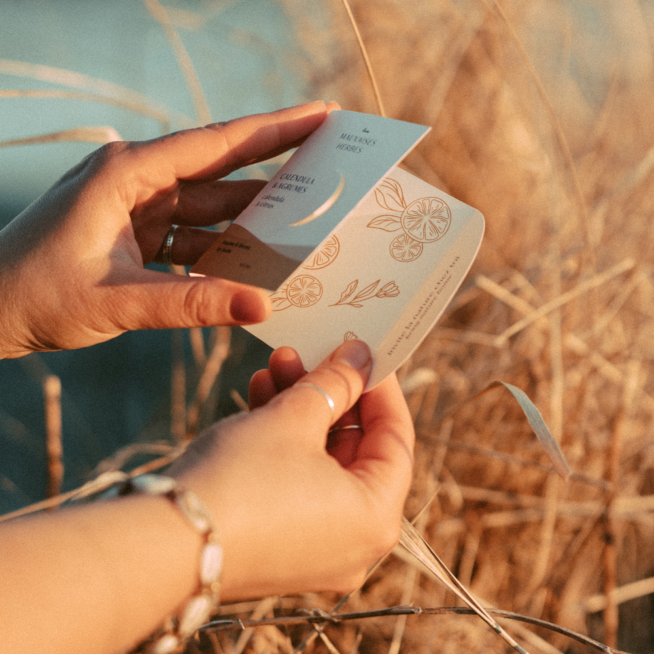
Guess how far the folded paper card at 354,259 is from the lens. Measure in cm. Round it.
~24 cm
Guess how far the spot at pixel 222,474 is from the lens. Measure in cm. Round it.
~16 cm
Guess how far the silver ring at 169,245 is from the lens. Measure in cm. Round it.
~28 cm
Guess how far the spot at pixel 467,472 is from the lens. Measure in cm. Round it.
~32 cm
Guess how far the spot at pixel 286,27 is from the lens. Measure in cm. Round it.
~38 cm
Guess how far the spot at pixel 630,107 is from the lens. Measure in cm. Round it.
~37 cm
